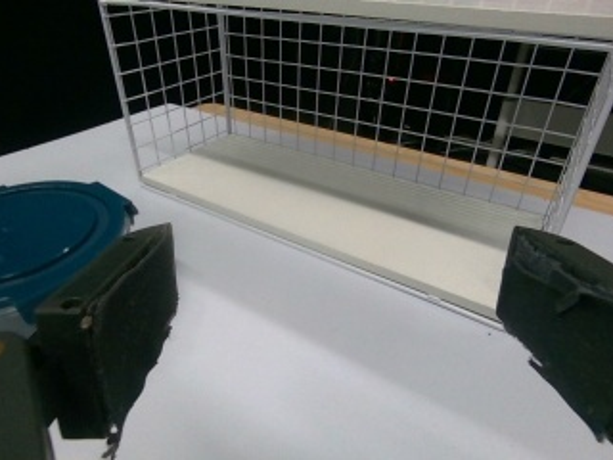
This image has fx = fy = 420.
Do you think point [129, 363] or point [487, 261] is closer to the camera? Point [129, 363]
What's the camera's distance to point [234, 342]? Around 28.2cm
What distance separates point [263, 298] from the camera? Around 32.0cm
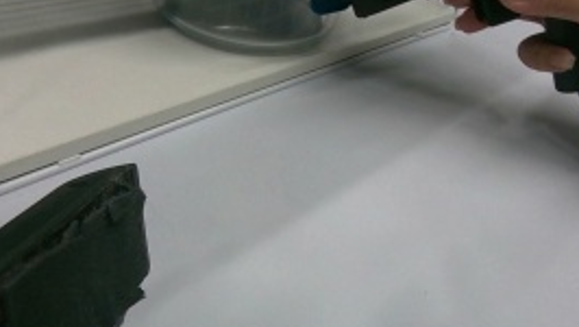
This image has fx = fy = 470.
Do you think point [51, 97] or point [519, 99] is closer to the camera? Point [51, 97]
What's the camera's distance to point [116, 295]? Around 8.0cm
What distance separates point [342, 88] from the camera? Around 31.4cm
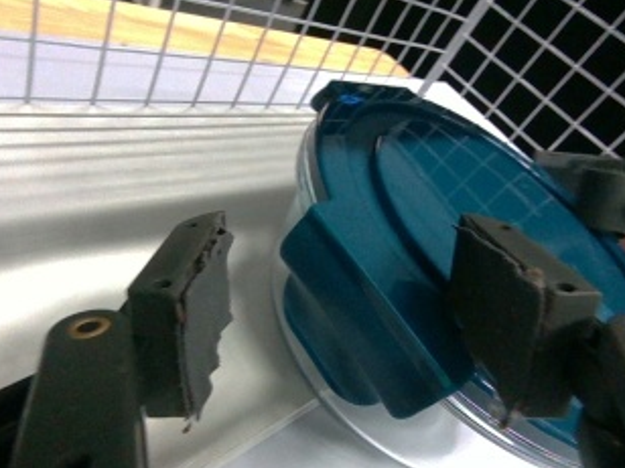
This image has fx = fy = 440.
Do you think point [419, 302] or point [242, 298] is closer to the camera? Point [419, 302]
What's the camera's distance to point [587, 323]? Around 6.8cm
What distance separates point [285, 448] from the camera? Around 14.8cm
